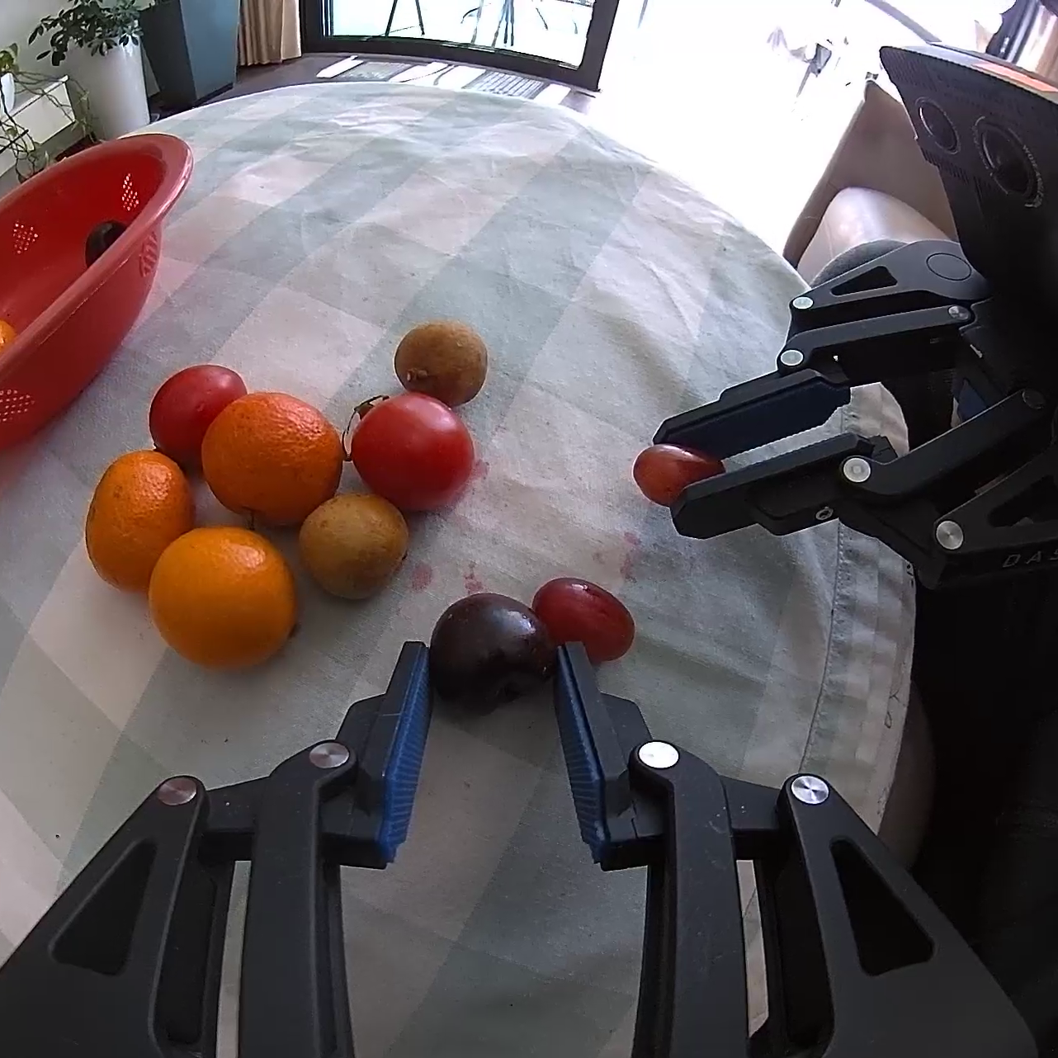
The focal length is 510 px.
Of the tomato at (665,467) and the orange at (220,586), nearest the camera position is the orange.
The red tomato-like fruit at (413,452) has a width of 3.2 cm.
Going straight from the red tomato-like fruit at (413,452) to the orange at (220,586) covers 5.8 cm.
